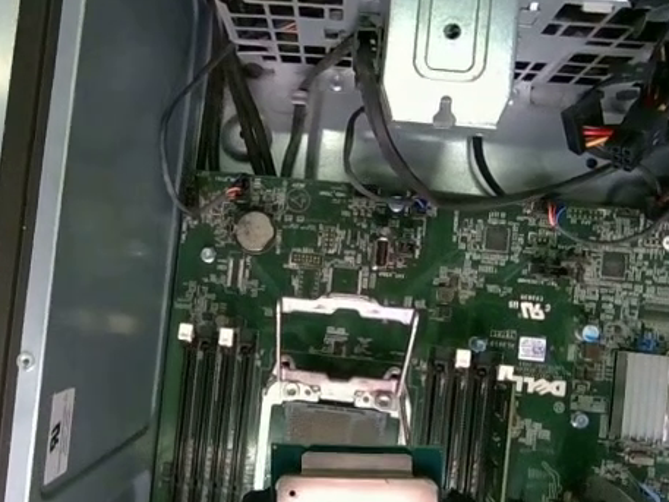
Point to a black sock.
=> I can't spot any black sock.
Which is closest to the camera between pixel [95, 195] and pixel [220, 60]? Use a full sentence.
=> Measured from the camera, the closer of pixel [95, 195] and pixel [220, 60] is pixel [95, 195].
the depth at pixel [630, 404]? Roughly is fine. Use a full sentence.
=> From where the picture was taken, pixel [630, 404] is about 28 cm away.
How far away does the green board at [554, 296] sit from the point where this was shot? Roughly is fine. Use a full sentence.
=> Looking through the camera, the green board at [554, 296] is about 30 cm away.
